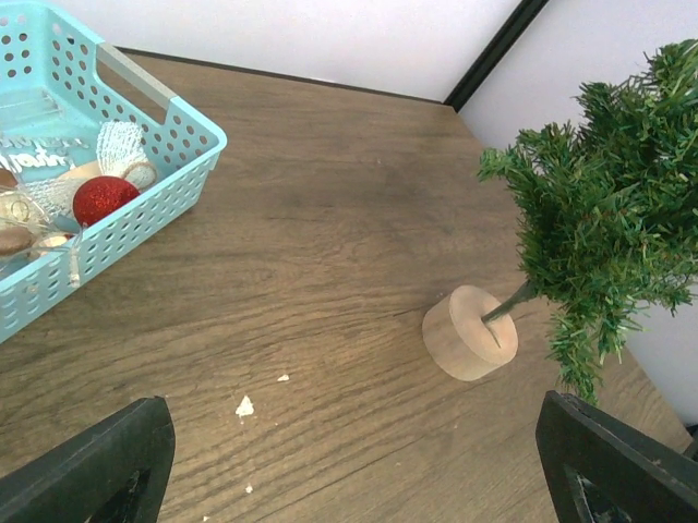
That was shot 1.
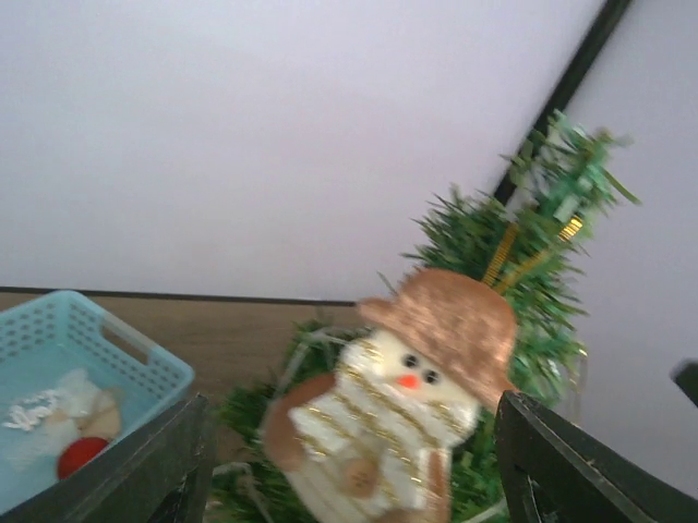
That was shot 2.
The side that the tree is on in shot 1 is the right.
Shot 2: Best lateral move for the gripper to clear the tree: left.
